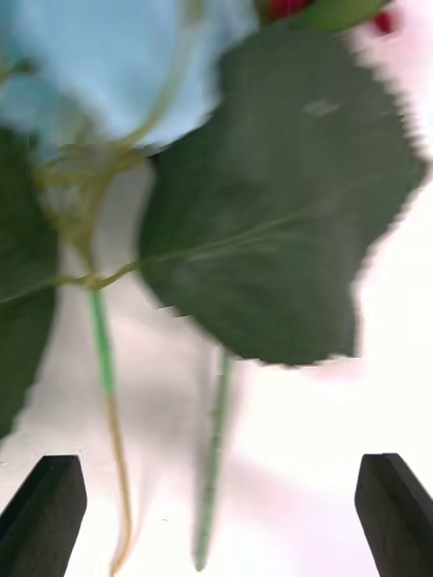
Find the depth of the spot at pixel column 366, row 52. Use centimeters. ~12.5 cm.
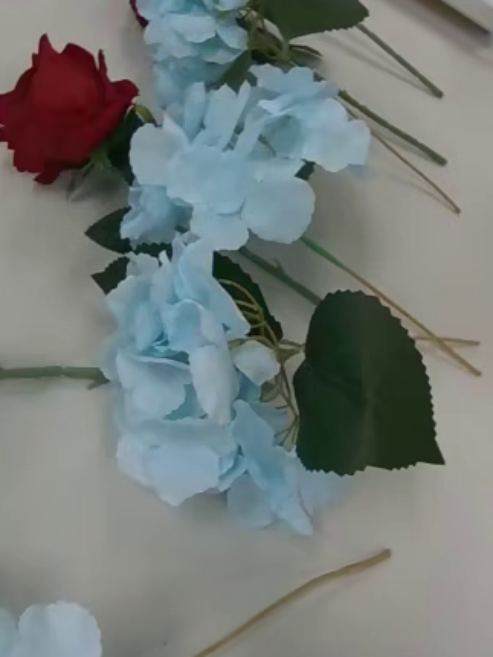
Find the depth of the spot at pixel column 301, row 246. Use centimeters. ~44.7 cm.
